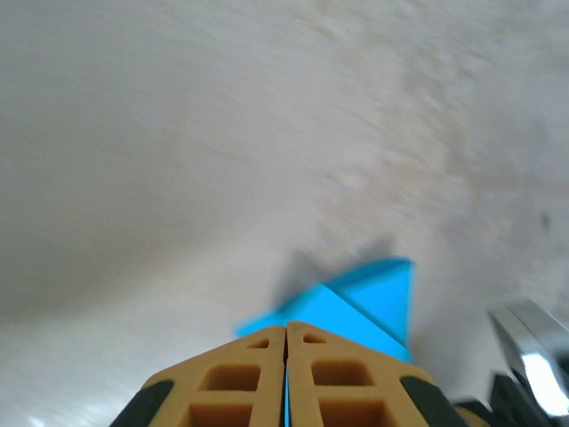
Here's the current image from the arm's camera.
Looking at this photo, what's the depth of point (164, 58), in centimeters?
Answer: 9.8 centimeters
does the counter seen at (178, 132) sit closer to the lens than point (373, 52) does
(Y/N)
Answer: Y
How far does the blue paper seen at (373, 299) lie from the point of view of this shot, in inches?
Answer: 6.3 inches
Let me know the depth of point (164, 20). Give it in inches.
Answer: 3.8 inches
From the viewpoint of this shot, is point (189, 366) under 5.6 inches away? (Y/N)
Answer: Y
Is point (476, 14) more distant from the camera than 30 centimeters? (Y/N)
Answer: N
